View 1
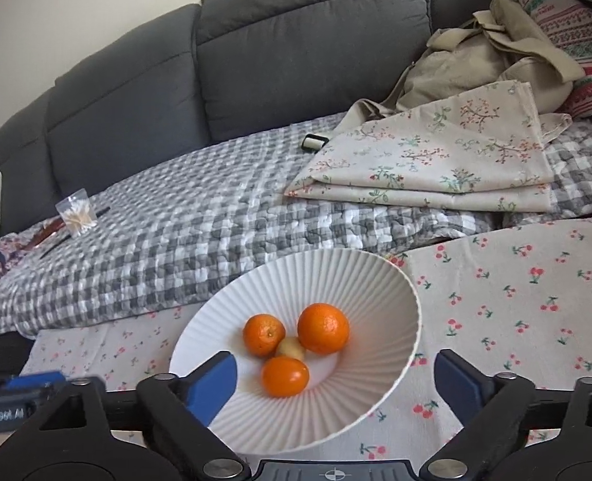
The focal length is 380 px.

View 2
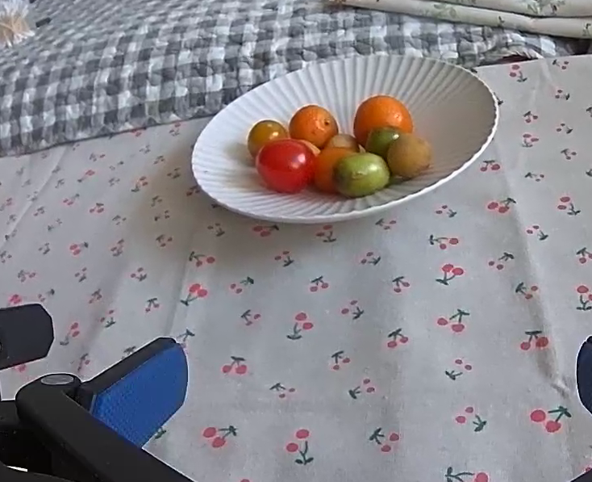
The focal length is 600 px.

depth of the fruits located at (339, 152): 39.8 cm.
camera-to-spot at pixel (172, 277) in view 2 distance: 38.9 cm.
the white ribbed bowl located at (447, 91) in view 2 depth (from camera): 43.3 cm.
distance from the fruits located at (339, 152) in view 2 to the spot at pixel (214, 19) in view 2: 29.1 cm.
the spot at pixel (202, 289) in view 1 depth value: 44.5 cm.
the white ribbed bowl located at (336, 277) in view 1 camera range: 35.6 cm.
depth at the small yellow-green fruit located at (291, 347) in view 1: 30.6 cm.
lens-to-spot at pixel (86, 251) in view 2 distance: 44.1 cm.
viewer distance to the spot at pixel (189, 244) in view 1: 47.6 cm.
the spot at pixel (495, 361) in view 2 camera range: 27.7 cm.
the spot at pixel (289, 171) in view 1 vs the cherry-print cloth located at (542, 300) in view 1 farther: The spot at pixel (289, 171) in view 1.
